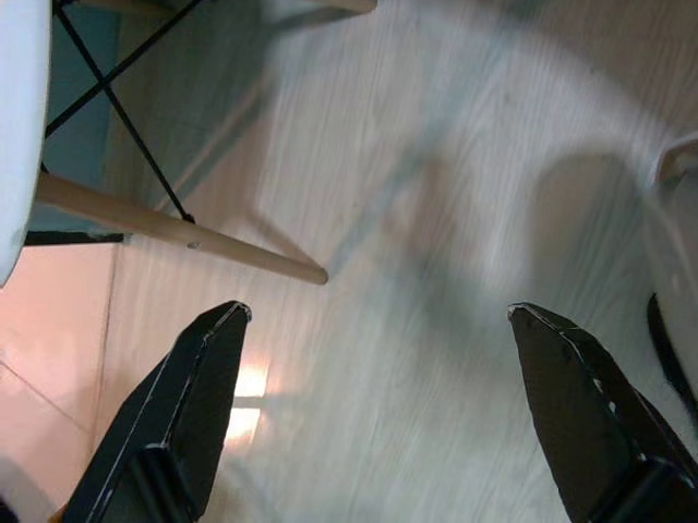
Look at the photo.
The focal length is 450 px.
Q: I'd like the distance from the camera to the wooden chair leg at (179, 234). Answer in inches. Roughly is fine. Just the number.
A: 16
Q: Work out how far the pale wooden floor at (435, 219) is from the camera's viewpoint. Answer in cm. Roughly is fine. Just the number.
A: 51
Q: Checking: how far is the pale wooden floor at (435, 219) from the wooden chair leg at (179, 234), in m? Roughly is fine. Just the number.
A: 0.27
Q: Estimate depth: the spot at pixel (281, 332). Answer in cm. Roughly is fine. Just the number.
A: 62
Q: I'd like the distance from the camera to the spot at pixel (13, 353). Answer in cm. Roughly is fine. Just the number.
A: 97
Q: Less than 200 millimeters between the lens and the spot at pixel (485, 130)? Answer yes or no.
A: no
